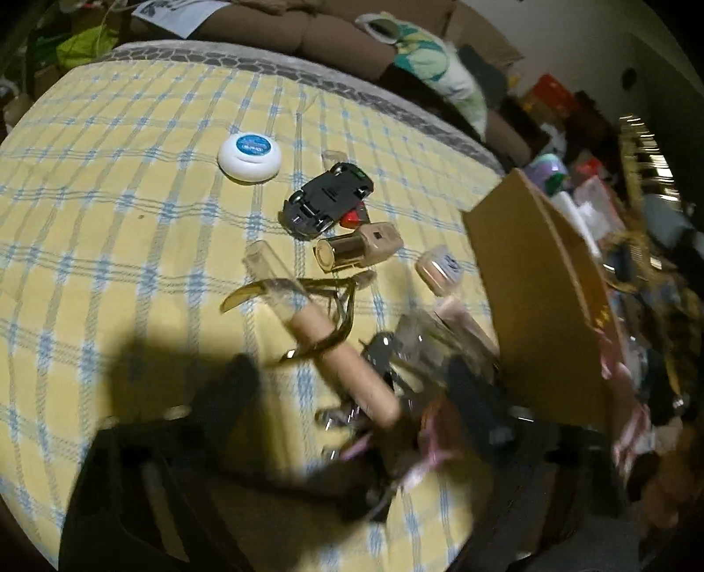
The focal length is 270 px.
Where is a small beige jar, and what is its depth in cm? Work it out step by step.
Position in the image: (440, 266)
Edge pixels: (425, 251), (455, 290)
Size in pixels = sqrt((455 - 425)**2 + (290 - 251)**2) = 49 px
Real size ~ 3.8 cm
Depth = focal length * real size / size in pixels = 270 * 3.8 / 49 = 20.9 cm
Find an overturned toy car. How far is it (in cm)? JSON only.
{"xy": [328, 200], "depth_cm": 16.5}
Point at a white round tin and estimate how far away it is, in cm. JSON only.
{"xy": [249, 157], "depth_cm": 15.8}
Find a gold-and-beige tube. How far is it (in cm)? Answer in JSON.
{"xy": [359, 244], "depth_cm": 16.4}
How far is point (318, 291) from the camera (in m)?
0.15
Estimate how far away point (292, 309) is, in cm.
13.3
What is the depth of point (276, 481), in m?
0.10
